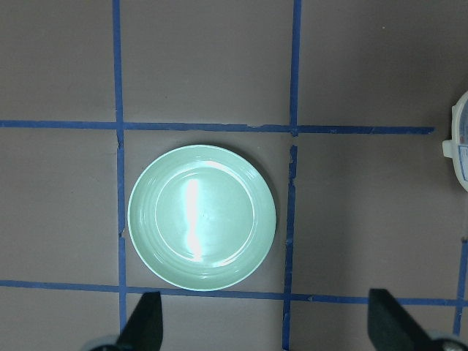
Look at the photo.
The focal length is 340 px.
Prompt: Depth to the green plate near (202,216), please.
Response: 48.3 cm

